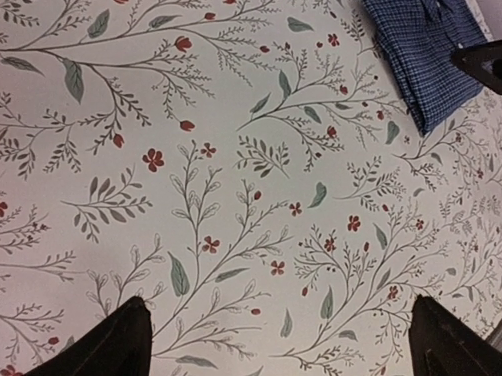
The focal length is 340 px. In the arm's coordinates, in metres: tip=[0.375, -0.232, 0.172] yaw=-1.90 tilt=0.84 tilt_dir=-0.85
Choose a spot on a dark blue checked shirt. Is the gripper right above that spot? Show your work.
Dark blue checked shirt: at (419, 12)
Spot straight below the gripper: (171, 264)
Error right in the picture ~ 0.291 m
Error up in the picture ~ 0.310 m
Picture right, in the arm's axes = (cos(yaw), sin(yaw)) = (cos(-1.90), sin(-1.90)) = (-0.323, -0.946)
Picture up, in the arm's axes = (-sin(yaw), cos(yaw)) = (0.946, -0.323)
Move = error right * picture right + error up * picture up = 0.291 * (-0.323, -0.946) + 0.310 * (0.946, -0.323) = (0.199, -0.375) m
Target = tip + move = (0.375, -0.232) + (0.199, -0.375) = (0.574, -0.607) m
Length of the move = sqrt(0.199**2 + (-0.375)**2) = 0.425 m
Lined up (within 0.02 m)? 0.425 >= 0.02, so no
